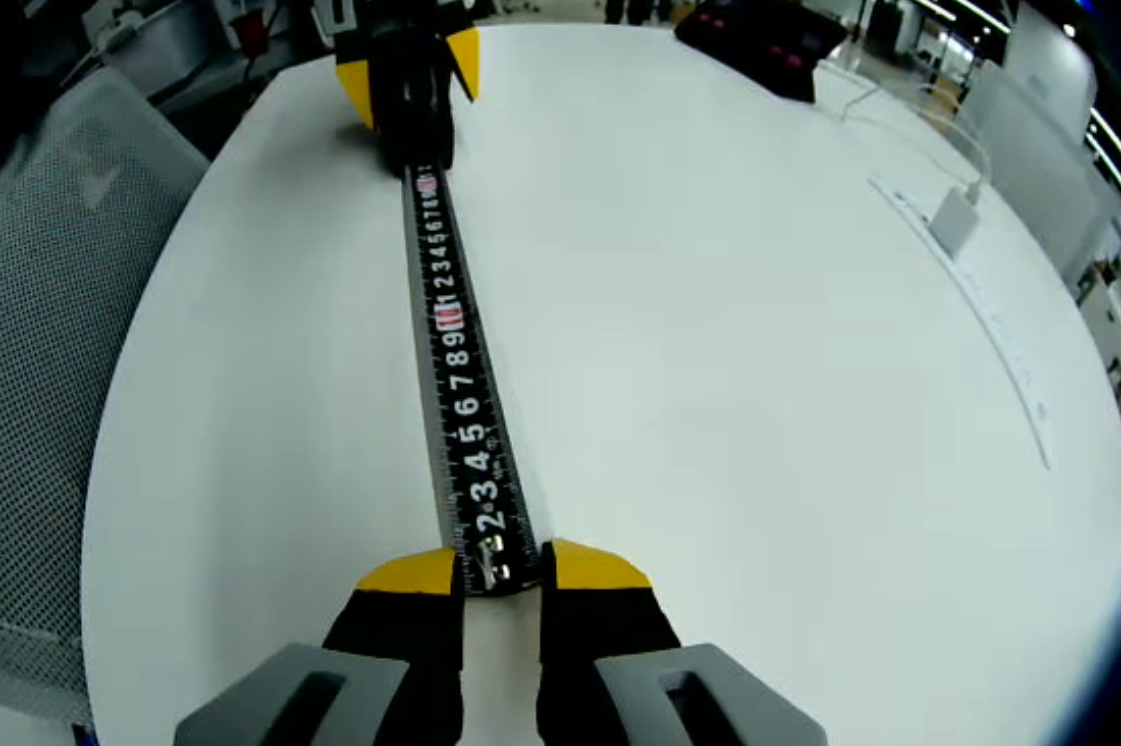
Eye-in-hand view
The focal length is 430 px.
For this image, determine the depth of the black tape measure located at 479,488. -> about 13.0 centimeters
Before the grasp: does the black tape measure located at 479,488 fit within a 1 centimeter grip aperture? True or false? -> false
